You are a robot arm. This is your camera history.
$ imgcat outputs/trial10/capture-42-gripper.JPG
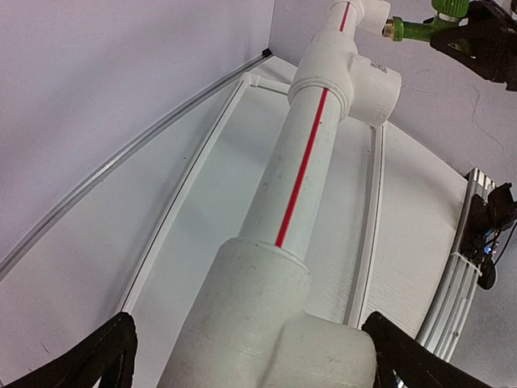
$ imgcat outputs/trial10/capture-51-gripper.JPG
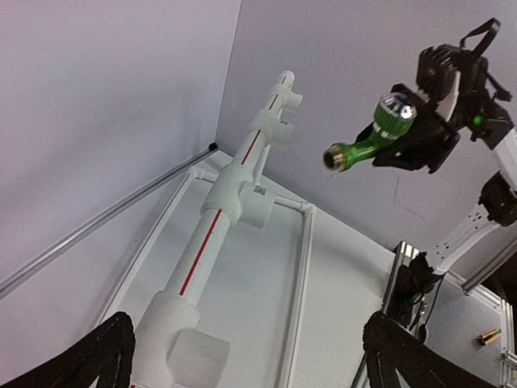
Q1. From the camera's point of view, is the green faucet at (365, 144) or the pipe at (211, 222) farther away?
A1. green faucet

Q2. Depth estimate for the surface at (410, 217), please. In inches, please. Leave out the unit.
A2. 29.1

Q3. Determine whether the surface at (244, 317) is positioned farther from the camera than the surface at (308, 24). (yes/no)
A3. No.

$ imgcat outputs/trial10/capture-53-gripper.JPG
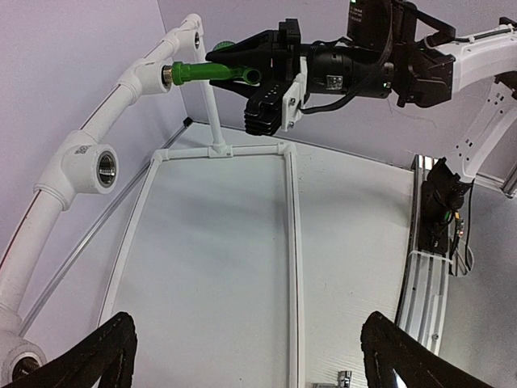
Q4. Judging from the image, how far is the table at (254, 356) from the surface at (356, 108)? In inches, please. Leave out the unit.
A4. 23.8

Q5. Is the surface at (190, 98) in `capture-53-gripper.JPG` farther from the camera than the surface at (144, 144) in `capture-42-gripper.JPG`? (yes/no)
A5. Yes.

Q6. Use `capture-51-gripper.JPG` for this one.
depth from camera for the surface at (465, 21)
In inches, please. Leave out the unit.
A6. 16.3

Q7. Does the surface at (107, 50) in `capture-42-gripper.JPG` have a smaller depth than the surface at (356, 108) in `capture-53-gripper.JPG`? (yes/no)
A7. Yes.

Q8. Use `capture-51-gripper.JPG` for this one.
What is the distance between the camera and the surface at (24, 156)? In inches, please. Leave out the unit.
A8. 16.0

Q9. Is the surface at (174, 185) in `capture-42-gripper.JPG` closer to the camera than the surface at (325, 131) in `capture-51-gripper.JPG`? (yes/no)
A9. Yes.

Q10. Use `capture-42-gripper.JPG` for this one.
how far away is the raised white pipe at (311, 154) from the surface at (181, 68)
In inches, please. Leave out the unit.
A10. 23.7

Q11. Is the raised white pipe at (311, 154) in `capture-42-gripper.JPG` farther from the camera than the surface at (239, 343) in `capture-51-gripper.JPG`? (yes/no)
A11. No.

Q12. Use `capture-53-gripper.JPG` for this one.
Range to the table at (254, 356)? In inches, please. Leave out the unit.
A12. 16.4

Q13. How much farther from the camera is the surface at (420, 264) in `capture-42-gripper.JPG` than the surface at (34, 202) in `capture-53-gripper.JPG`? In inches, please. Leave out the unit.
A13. 13.4

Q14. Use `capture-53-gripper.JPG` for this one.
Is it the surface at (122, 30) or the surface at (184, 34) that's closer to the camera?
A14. surface at (184, 34)

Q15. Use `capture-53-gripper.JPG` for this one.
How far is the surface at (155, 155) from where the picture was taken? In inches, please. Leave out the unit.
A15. 29.9

